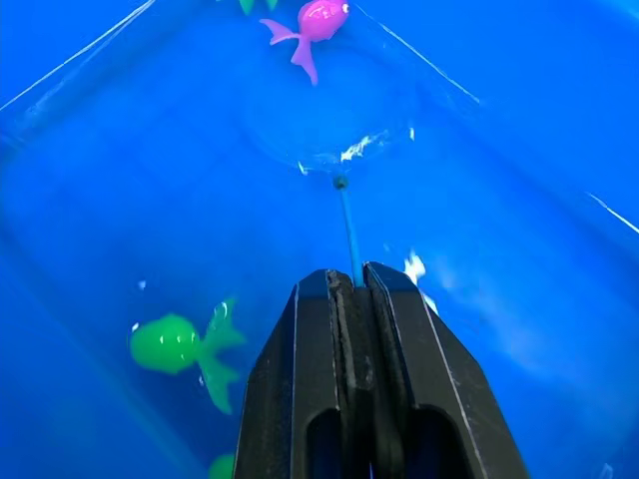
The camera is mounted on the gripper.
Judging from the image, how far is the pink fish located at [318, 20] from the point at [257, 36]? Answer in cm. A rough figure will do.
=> 3 cm
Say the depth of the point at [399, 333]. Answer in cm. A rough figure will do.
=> 7 cm
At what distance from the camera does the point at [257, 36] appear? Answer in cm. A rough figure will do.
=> 16 cm
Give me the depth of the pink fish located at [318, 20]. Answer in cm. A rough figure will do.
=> 15 cm
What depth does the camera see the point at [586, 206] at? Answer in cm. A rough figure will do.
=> 14 cm
